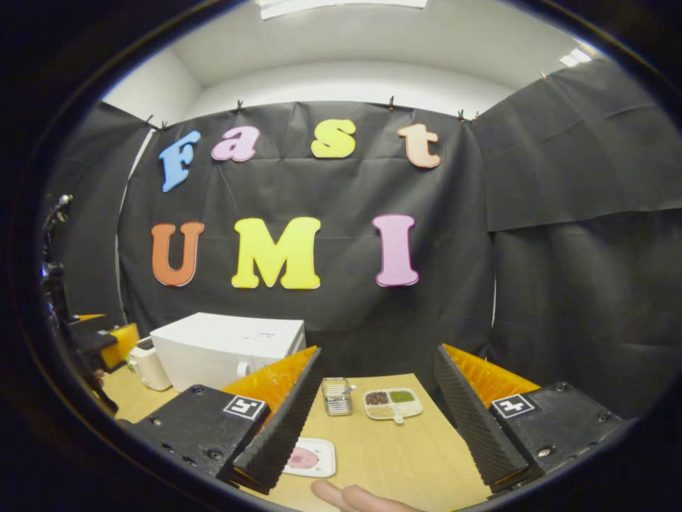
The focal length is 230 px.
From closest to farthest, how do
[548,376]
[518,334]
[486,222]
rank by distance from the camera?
[548,376]
[518,334]
[486,222]

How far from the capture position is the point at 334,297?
84.8 centimetres

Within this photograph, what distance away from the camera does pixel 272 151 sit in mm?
891

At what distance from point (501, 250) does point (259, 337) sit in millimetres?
949

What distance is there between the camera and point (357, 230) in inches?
34.29

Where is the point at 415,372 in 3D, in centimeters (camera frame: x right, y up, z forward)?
(30.1, -53.5, 81.2)

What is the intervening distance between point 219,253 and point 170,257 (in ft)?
0.892

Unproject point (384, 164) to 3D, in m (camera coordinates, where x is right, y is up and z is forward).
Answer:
(0.167, 0.422, 0.871)

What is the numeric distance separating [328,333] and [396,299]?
0.966 ft

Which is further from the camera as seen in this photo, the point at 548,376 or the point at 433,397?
the point at 433,397

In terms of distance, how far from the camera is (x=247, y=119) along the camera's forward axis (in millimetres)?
897

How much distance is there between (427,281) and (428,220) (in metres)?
0.266

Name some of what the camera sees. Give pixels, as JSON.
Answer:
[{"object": "small white plate", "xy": [308, 457]}]

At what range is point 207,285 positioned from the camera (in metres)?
0.855

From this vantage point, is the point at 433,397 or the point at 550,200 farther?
the point at 433,397

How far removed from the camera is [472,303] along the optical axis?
831mm

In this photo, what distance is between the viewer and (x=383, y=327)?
2.735 feet

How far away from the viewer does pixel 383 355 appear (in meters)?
0.822
